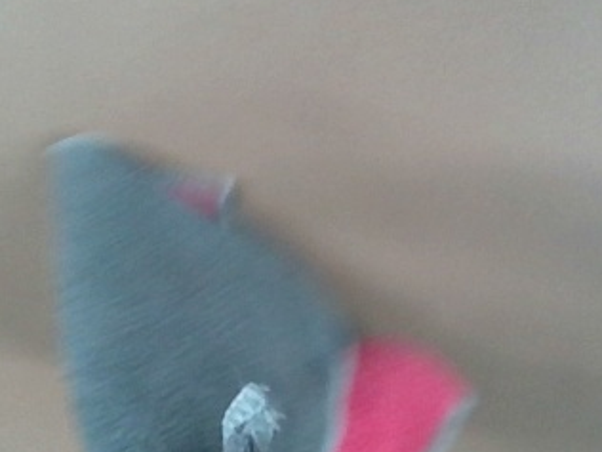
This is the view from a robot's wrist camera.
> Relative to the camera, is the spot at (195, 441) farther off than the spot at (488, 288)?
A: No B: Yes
A
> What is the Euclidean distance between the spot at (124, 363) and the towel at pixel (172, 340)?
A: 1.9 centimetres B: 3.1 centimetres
A
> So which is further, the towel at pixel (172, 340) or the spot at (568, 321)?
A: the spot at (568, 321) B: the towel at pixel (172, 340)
A
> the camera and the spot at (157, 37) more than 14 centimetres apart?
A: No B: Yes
B
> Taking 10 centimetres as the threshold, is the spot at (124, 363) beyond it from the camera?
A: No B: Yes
B
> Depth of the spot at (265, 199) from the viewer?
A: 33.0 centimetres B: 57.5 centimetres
A
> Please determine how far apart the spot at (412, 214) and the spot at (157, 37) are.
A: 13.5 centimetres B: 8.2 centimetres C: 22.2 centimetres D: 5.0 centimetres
A
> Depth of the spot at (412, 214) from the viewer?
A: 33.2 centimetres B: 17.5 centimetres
A
